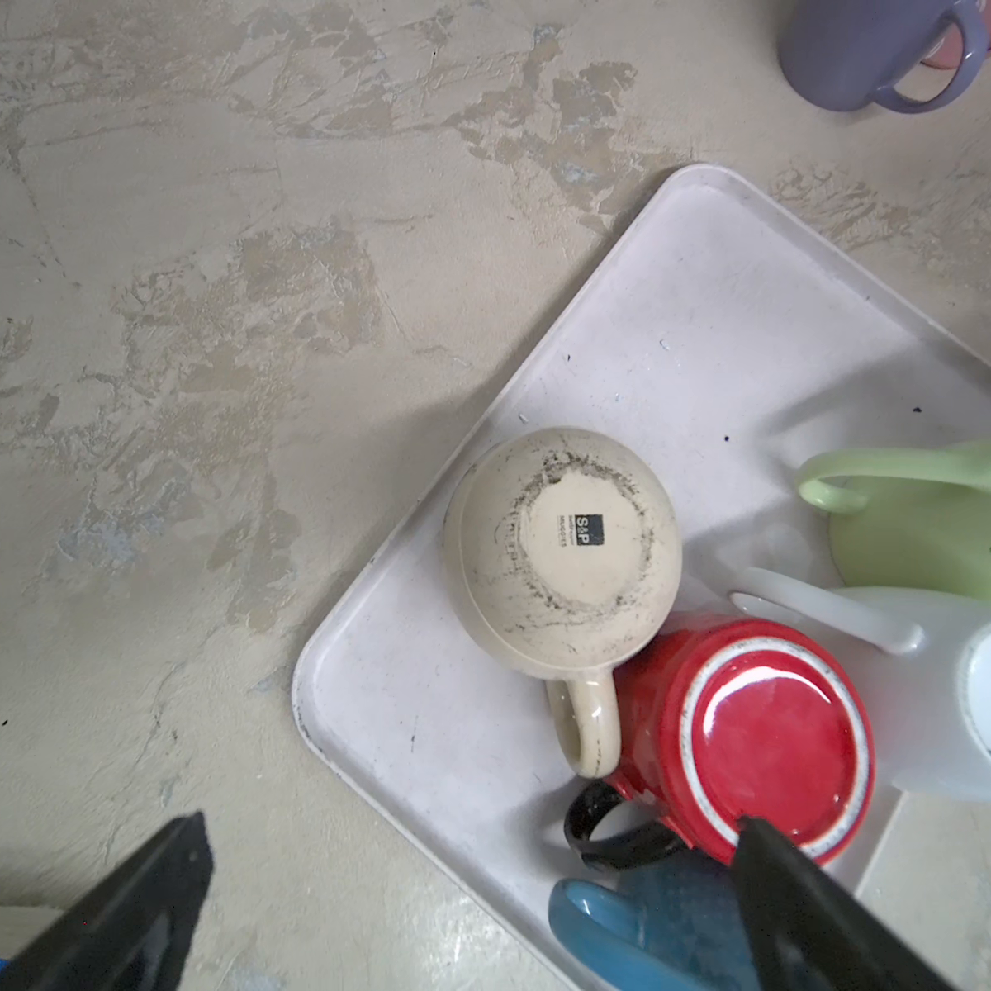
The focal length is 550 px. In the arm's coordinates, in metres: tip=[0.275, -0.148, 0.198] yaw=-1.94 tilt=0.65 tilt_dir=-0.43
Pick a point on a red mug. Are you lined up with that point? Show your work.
Red mug: pixel (742, 717)
Where the gripper would land if it went straight down: (447, 660)
Gap right in the image: about 0.104 m
Gap up in the image: about -0.010 m
Image right, in the arm's axes = (cos(yaw), sin(yaw)) = (cos(-1.94), sin(-1.94)) = (-0.361, -0.933)
Image up, in the arm's axes = (-sin(yaw), cos(yaw)) = (0.933, -0.361)
Move = gap right * image right + gap up * image up = 0.104 * (-0.361, -0.933) + (-0.010) * (0.933, -0.361) = (-0.047, -0.093) m
Target = tip + move = (0.275, -0.148) + (-0.047, -0.093) = (0.228, -0.241) m
Length of the move = sqrt((-0.047)^2 + (-0.093)^2) = 0.104 m
Lined up (within 0.02 m)? 0.104 >= 0.02, so no
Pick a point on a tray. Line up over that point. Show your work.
Tray: pixel (731, 348)
Where the gripper would land if it went straight down: (447, 660)
Gap right in the image: about 0.165 m
Gap up in the image: about 0.160 m
Image right, in the arm's axes = (cos(yaw), sin(yaw)) = (cos(-1.94), sin(-1.94)) = (-0.361, -0.933)
Image up, in the arm's axes = (-sin(yaw), cos(yaw)) = (0.933, -0.361)
Move = gap right * image right + gap up * image up = 0.165 * (-0.361, -0.933) + 0.160 * (0.933, -0.361) = (0.090, -0.212) m
Target = tip + move = (0.275, -0.148) + (0.090, -0.212) = (0.365, -0.360) m
Length of the move = sqrt(0.090^2 + (-0.212)^2) = 0.230 m
Already lined up (within 0.02 m)? 0.230 >= 0.02, so no
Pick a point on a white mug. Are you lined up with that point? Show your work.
White mug: pixel (979, 689)
Where the gripper would land if it went straight down: (447, 660)
Gap right in the image: about 0.178 m
Gap up in the image: about 0.000 m
Image right, in the arm's axes = (cos(yaw), sin(yaw)) = (cos(-1.94), sin(-1.94)) = (-0.361, -0.933)
Image up, in the arm's axes = (-sin(yaw), cos(yaw)) = (0.933, -0.361)
Move = gap right * image right + gap up * image up = 0.178 * (-0.361, -0.933) + 0.000 * (0.933, -0.361) = (-0.064, -0.166) m
Target = tip + move = (0.275, -0.148) + (-0.064, -0.166) = (0.211, -0.314) m
Length of the move = sqrt((-0.064)^2 + (-0.166)^2) = 0.178 m
Lined up (within 0.02 m)? 0.178 >= 0.02, so no
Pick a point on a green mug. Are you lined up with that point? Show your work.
Green mug: pixel (984, 521)
Where the gripper would land if it went straight down: (447, 660)
Gap right in the image: about 0.212 m
Gap up in the image: about 0.056 m
Image right, in the arm's axes = (cos(yaw), sin(yaw)) = (cos(-1.94), sin(-1.94)) = (-0.361, -0.933)
Image up, in the arm's axes = (-sin(yaw), cos(yaw)) = (0.933, -0.361)
Move = gap right * image right + gap up * image up = 0.212 * (-0.361, -0.933) + 0.056 * (0.933, -0.361) = (-0.024, -0.218) m
Target = tip + move = (0.275, -0.148) + (-0.024, -0.218) = (0.251, -0.366) m
Length of the move = sqrt((-0.024)^2 + (-0.218)^2) = 0.219 m
Lined up (within 0.02 m)? 0.219 >= 0.02, so no
